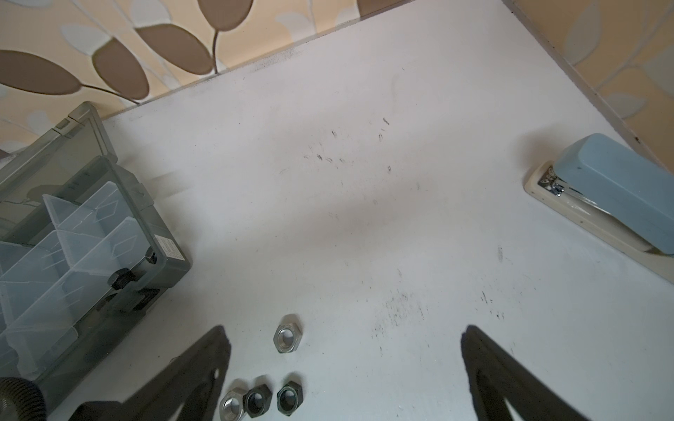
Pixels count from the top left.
Question: What's the vertical misalignment between the gripper heading and the black nut near [289, 396], seen in the wrist cam?
[A] 0.161 metres down
[B] 0.161 metres up
Answer: A

Question: camera to the blue stapler distance pls
[A] 0.106 metres
[B] 0.187 metres
[C] 0.060 metres
Answer: B

Question: Along the line the hand is pointing, how far ahead of the fingertips does the black nut near [289, 396] lie?
[A] 0.198 metres
[B] 0.110 metres
[C] 0.061 metres
Answer: C

